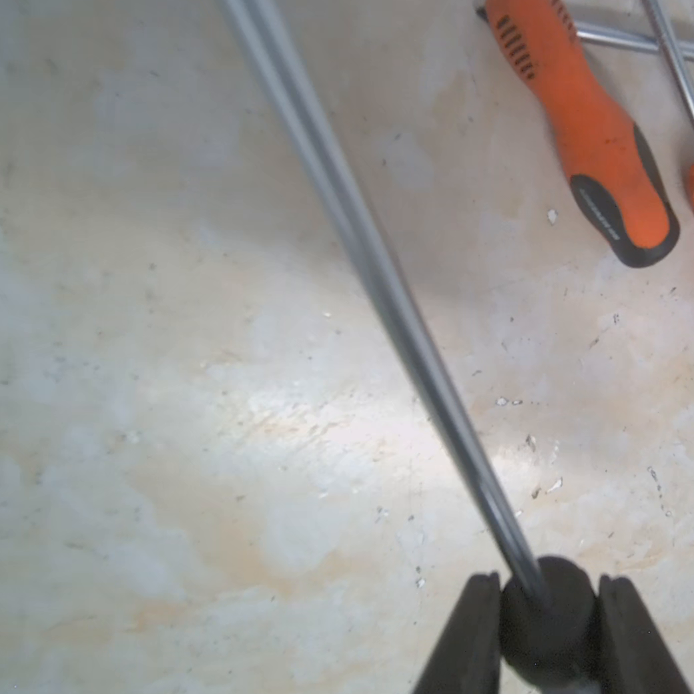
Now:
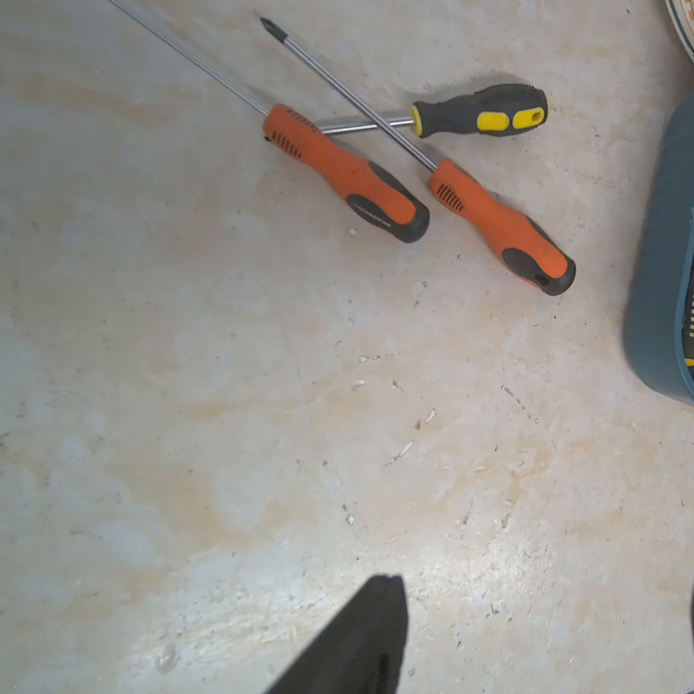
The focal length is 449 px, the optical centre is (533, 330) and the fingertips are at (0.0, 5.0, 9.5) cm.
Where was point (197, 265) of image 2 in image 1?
[314, 211]
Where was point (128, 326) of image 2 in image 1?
[188, 283]
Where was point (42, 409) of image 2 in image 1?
[39, 379]
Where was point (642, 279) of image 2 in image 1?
out of view
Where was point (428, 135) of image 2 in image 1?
out of view
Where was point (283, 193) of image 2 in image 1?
[474, 121]
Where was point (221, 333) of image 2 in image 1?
[324, 324]
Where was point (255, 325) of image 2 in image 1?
[374, 323]
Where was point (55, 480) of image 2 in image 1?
[50, 478]
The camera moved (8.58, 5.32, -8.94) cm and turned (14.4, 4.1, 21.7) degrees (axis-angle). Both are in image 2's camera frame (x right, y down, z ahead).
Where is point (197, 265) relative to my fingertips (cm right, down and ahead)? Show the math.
In image 1: (314, 211)
Lens distortion: small
Without the rotation = (314, 211) rotated by (-14.4, -4.1, -21.7) degrees = (268, 419)
Parallax in y = 419 − 265 = 154 px
Pixels from centre = 419 − 330 = 89 px
Depth = (focal length × move down − pixels from centre × move ahead) ÷ parallax = (449 × 5.32 − 89 × (-8.94)) ÷ 154 = (2388.68 − (-795.66)) ÷ 154 = 3184.34 ÷ 154 = 20.7 cm
Right of the camera ≈ -15.5 cm
Down from the camera ≈ -2.8 cm
Offset = (right, down, depth) − fingertips = (-15.5, -2.8, 20.7) − (0.0, 5.0, 9.5) = (-15.5, -7.8, 11.2) cm
If I closed now, would that point be between the fingertips? no
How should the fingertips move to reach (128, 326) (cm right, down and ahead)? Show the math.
In image 1: (188, 283)
Lens distortion: small
Without the rotation = (188, 283) rotated by (-14.4, -4.1, -21.7) degrees = (148, 547)
Parallax in y = 547 − 326 = 221 px
Pixels from centre = 547 − 330 = 217 px
Depth = (focal length × move down − pixels from centre × move ahead) ÷ parallax = (449 × 5.32 − 217 × (-8.94)) ÷ 221 = (2388.68 − (-1939.98)) ÷ 221 = 4328.66 ÷ 221 = 19.6 cm
Right of the camera = (x − centre x) × depth ÷ focal length = (128 − 533) × 19.6 ÷ 449 = -17.7 cm
Down from the camera = (y − centre y) × depth ÷ focal length = (326 − 330) × 19.6 ÷ 449 = -0.2 cm
Offset = (right, down, depth) − fingertips = (-17.7, -0.2, 19.6) − (0.0, 5.0, 9.5) = (-17.7, -5.2, 10.1) cm
If I closed now, would that point be between the fingertips? no
